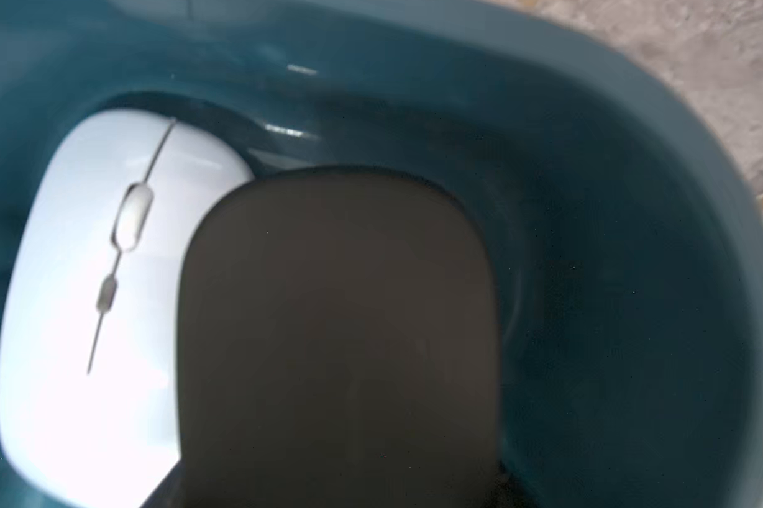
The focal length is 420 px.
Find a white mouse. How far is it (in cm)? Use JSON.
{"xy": [139, 174], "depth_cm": 9.8}
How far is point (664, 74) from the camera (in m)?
0.112
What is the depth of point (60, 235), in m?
0.097
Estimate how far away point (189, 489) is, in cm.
7.0
